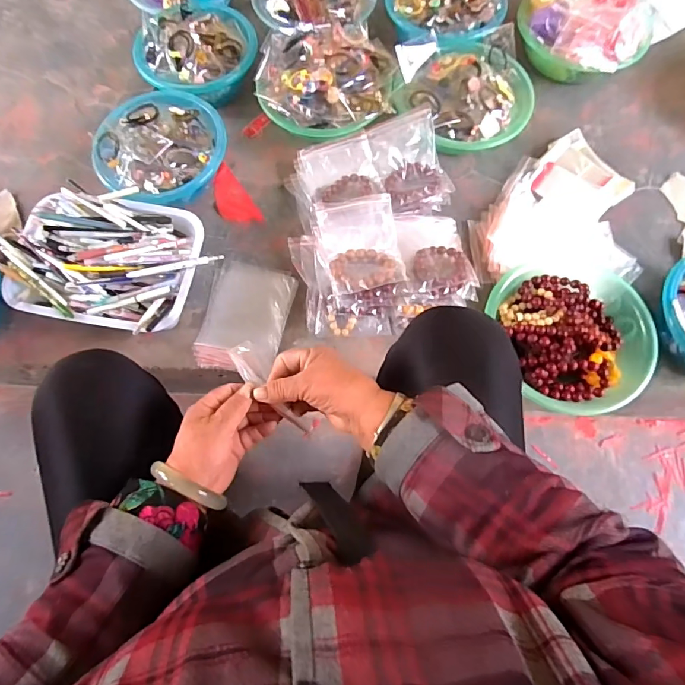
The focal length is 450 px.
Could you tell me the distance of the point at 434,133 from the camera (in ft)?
2.567

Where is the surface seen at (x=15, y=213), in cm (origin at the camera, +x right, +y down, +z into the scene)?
(-59.7, -23.5, 78.9)

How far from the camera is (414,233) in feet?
2.400

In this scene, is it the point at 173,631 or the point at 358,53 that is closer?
the point at 173,631

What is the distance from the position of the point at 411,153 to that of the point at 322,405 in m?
0.542

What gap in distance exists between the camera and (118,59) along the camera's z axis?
3.033ft

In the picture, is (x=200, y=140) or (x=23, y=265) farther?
(x=200, y=140)

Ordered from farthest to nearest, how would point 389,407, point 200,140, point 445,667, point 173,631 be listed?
point 200,140
point 389,407
point 173,631
point 445,667

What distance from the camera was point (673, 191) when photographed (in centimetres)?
85.1

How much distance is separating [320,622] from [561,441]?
2.598ft

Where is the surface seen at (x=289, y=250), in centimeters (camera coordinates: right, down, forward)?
(-9.1, -15.3, 75.3)

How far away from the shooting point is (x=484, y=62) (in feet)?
2.726

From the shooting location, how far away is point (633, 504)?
85.8cm

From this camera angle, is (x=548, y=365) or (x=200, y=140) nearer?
(x=548, y=365)

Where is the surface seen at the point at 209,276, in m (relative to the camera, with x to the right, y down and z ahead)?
(-0.227, -0.111, 0.755)

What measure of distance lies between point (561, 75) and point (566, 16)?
3.76 inches

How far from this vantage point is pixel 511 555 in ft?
1.082

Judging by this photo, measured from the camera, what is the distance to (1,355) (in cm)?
70.2

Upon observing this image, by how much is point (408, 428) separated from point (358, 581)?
0.142 meters

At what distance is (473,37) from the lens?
2.810 ft

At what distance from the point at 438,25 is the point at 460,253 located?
18.29 inches

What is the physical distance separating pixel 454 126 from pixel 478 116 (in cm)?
4.2

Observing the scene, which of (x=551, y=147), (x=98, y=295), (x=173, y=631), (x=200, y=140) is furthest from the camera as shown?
(x=551, y=147)
